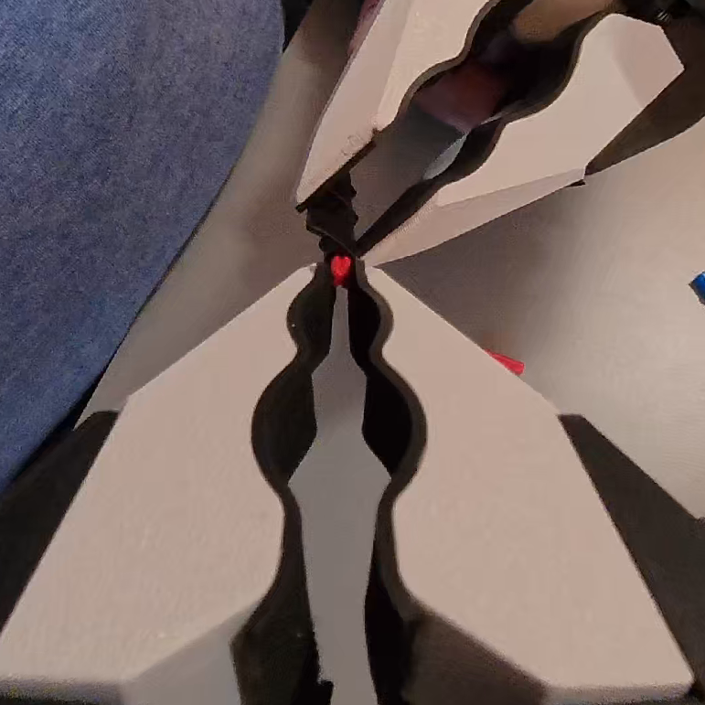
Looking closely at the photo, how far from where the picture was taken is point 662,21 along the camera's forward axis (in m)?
0.192

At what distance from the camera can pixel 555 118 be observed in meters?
0.180

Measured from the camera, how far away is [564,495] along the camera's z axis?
0.083 m

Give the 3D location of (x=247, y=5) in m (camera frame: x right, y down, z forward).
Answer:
(-0.040, -0.131, 0.273)

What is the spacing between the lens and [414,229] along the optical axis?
173 mm

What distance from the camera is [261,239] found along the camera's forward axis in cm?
28.2

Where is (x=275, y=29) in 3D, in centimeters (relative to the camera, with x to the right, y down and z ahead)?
(-3.2, -13.3, 29.9)

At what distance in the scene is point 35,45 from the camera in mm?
190

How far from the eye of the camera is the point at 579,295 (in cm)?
27.1

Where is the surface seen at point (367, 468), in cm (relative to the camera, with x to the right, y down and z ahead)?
(0.5, 3.9, 25.3)

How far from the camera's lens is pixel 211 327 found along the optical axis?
270 millimetres

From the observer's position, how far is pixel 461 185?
17.2cm
